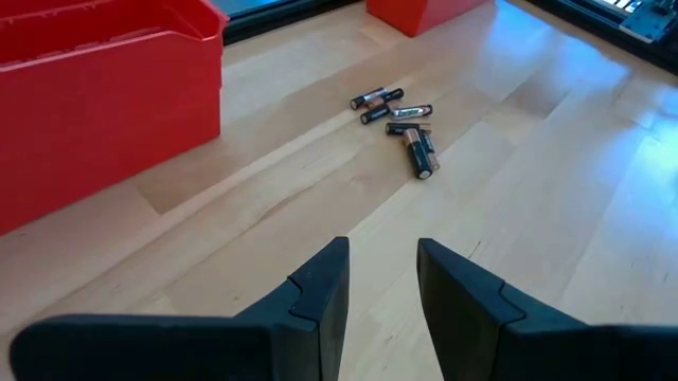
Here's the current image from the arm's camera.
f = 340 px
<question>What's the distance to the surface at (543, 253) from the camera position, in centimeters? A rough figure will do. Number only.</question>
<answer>27</answer>
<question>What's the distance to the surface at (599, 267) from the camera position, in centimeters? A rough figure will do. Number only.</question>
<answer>27</answer>
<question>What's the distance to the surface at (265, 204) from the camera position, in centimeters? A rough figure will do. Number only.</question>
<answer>25</answer>
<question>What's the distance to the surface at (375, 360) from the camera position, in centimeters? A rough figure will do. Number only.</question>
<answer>20</answer>
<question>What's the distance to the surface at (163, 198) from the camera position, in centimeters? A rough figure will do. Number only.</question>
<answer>24</answer>
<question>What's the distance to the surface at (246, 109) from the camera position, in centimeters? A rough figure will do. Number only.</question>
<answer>31</answer>
